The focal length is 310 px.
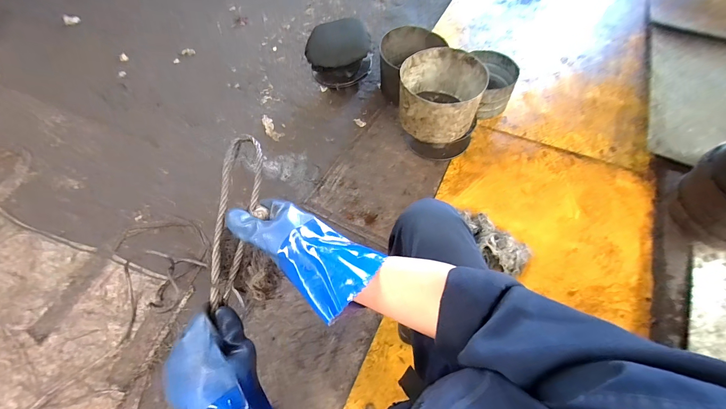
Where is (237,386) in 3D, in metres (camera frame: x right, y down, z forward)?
(-0.137, 0.199, 0.337)

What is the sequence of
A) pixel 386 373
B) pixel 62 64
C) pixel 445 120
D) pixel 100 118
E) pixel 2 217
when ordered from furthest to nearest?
pixel 62 64, pixel 100 118, pixel 2 217, pixel 445 120, pixel 386 373

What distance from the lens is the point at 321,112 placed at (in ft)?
4.313

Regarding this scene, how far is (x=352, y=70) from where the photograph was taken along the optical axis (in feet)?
4.066

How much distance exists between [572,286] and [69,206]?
1.661m

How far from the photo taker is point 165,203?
111.8 centimetres

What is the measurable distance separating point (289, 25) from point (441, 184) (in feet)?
4.096

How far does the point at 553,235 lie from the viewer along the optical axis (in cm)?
99.9

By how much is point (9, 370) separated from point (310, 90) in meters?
1.326

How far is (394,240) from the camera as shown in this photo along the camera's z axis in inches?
21.24

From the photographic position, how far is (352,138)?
1.235m

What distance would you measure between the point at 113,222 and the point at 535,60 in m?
1.862

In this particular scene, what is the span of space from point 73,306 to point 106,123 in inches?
29.44

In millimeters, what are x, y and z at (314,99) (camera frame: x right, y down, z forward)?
(-214, -460, 1358)

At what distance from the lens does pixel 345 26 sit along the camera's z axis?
1.253 meters

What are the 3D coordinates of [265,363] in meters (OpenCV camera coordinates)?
(-0.258, 0.422, 0.820)

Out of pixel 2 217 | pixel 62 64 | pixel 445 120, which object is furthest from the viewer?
pixel 62 64

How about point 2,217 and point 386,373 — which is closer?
point 386,373

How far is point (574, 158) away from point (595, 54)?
740 mm

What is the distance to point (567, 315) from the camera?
0.265 metres

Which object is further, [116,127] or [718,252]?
[116,127]

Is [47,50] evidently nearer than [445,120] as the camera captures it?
No

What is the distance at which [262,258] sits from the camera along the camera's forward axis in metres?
0.417
